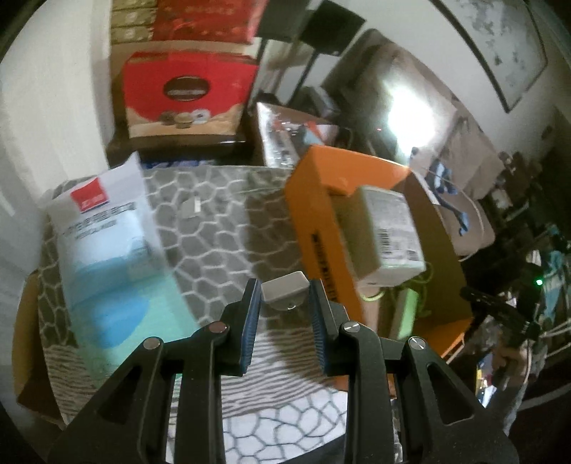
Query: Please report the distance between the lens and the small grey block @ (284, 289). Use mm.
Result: approximately 122 millimetres
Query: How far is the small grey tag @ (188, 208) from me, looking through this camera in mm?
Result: approximately 251 millimetres
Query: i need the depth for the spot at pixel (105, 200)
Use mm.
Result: approximately 204 millimetres
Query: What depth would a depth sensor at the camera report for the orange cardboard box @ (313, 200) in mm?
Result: approximately 251 millimetres
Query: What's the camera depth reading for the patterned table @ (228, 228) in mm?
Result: approximately 271 millimetres
